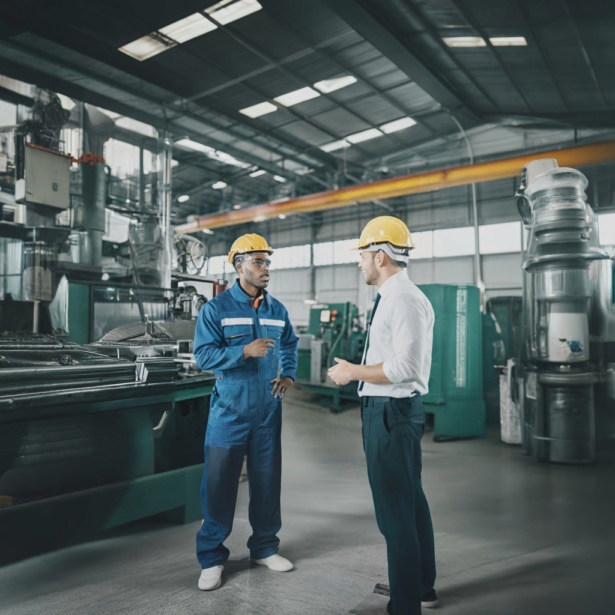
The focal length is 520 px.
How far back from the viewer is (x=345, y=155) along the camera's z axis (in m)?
12.2

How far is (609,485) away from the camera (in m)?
4.38

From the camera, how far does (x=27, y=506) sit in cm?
241

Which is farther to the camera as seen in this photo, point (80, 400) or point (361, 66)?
point (361, 66)

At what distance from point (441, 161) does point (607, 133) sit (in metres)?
3.73

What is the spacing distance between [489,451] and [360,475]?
1.77 m

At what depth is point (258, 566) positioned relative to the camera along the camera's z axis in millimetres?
2715

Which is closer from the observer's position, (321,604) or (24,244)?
(321,604)

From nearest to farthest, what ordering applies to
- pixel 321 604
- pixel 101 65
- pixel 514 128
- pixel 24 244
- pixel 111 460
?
pixel 321 604, pixel 111 460, pixel 24 244, pixel 101 65, pixel 514 128

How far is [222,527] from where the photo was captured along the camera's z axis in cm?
251

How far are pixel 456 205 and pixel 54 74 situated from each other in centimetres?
940

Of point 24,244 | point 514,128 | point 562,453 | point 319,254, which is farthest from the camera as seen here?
point 319,254

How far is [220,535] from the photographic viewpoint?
2.49m

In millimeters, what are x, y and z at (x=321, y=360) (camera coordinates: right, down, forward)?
(246, 915, 9039)

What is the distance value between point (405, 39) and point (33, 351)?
6.25m

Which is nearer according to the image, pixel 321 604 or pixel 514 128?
pixel 321 604

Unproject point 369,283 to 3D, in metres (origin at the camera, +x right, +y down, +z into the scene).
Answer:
(0.26, -0.10, 2.21)

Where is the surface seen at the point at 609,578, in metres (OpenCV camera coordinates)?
(1.55, 1.39, 2.66)

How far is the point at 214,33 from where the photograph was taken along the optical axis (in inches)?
268

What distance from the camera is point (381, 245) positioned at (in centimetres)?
216

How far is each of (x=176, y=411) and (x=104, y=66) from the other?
661 cm

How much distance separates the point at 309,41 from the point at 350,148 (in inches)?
198

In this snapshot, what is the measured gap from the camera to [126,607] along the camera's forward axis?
2.29m
